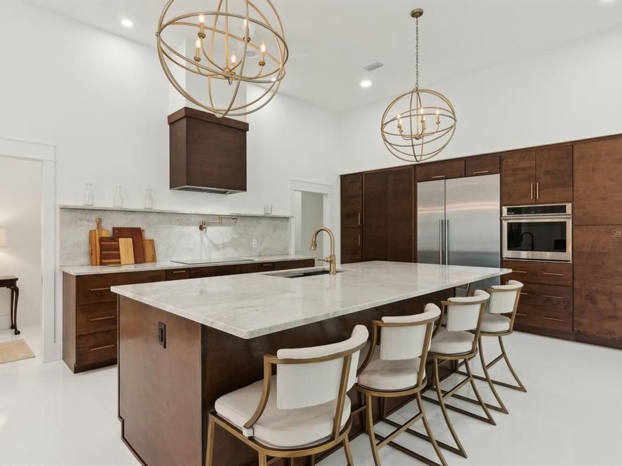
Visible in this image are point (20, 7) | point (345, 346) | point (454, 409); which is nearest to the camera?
point (345, 346)

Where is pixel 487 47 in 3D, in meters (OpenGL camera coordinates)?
(2.06, 2.17, -4.31)

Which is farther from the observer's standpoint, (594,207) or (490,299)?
(594,207)

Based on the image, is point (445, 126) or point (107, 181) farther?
point (445, 126)

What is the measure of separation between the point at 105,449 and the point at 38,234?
4.04 m

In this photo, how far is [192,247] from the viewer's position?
4.59m

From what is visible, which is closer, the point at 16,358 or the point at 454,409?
the point at 454,409

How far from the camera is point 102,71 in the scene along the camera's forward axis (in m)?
3.84

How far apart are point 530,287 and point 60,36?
19.1 ft

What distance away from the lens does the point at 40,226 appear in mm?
4923

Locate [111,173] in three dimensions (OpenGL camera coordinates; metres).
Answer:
(-2.17, 0.65, -3.91)

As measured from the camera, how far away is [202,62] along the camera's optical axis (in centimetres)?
421

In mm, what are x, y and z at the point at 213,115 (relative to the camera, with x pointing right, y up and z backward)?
(-1134, 1355, -4189)

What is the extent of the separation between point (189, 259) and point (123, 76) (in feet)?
7.19

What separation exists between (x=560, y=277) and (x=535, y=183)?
113 cm

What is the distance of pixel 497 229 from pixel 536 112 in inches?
57.4

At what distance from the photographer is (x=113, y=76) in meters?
3.92

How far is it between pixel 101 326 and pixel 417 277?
279cm

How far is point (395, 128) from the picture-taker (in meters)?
5.95

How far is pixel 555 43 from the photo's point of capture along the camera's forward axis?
167 inches

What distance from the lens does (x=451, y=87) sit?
17.1ft

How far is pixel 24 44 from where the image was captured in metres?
3.36

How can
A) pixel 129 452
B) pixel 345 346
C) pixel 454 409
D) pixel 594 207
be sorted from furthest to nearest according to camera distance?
1. pixel 594 207
2. pixel 454 409
3. pixel 129 452
4. pixel 345 346
